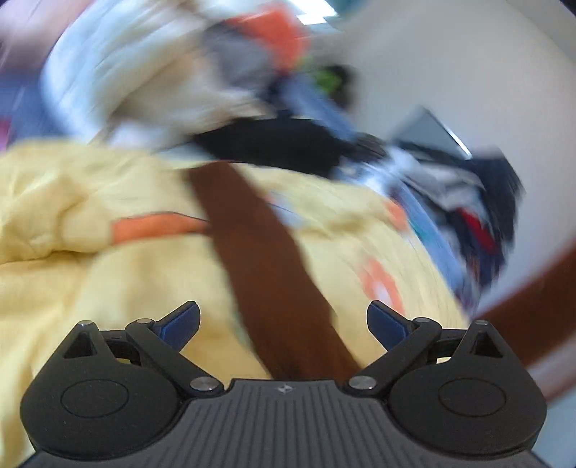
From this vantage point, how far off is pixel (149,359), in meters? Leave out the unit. 0.069
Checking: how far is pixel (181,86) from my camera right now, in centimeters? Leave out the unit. 23.5
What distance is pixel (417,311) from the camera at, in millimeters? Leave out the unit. 349
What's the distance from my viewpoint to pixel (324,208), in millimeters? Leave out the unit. 310
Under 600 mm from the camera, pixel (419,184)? No
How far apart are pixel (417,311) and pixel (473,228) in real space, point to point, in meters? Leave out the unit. 1.560
